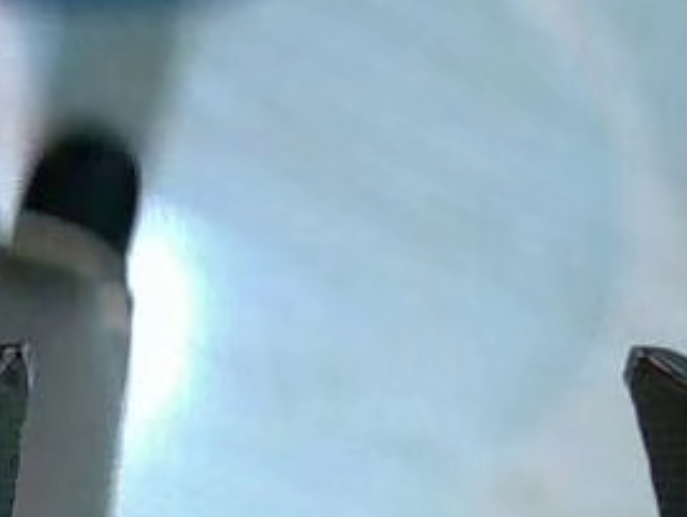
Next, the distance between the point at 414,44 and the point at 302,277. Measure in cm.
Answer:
approx. 14.4 cm
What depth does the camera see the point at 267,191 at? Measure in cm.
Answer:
approx. 57.1 cm
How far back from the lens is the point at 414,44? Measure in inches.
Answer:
approx. 22.3 in
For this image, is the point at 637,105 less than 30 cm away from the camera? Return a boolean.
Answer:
false
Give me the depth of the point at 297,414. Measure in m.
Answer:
approx. 0.607 m
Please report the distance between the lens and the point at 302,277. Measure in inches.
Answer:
approx. 23.1 in
